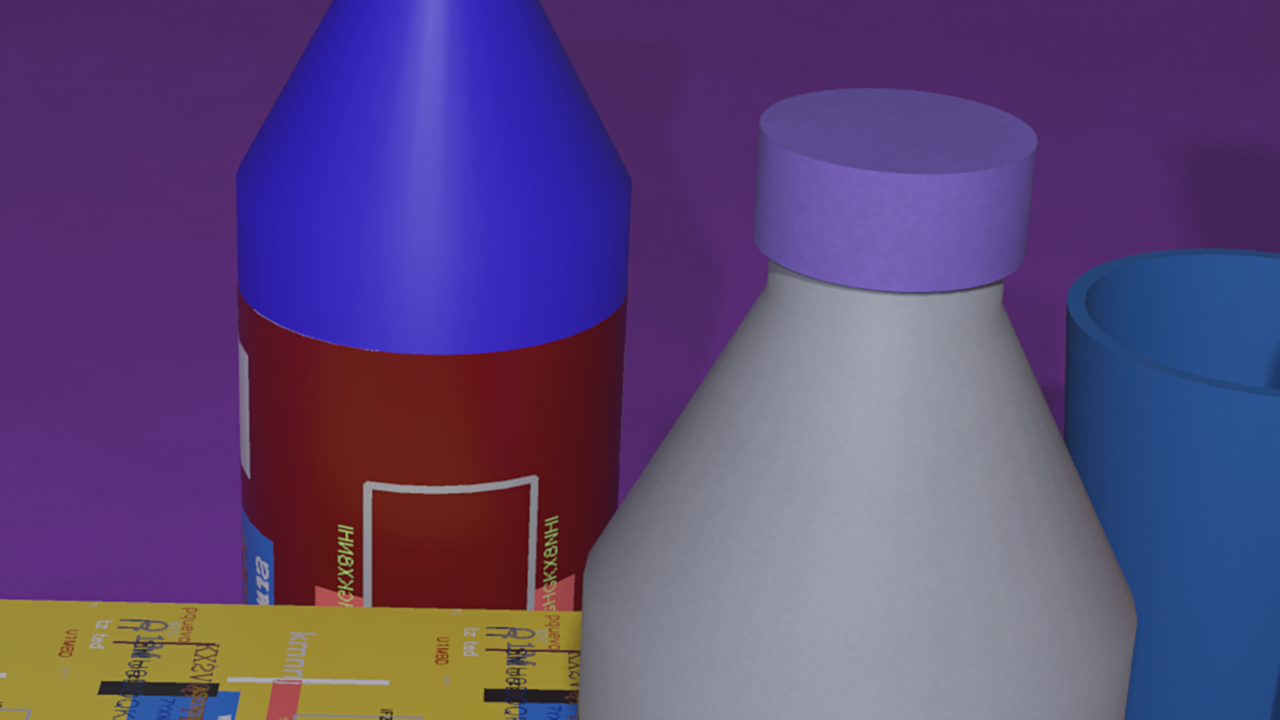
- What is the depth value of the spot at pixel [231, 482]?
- 61.3 centimetres
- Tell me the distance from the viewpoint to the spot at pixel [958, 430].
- 27.9 centimetres
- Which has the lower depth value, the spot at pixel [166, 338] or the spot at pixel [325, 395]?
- The spot at pixel [325, 395]
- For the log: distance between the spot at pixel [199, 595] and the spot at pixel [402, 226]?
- 18.4 centimetres
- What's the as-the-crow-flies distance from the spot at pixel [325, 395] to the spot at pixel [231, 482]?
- 20.4 centimetres
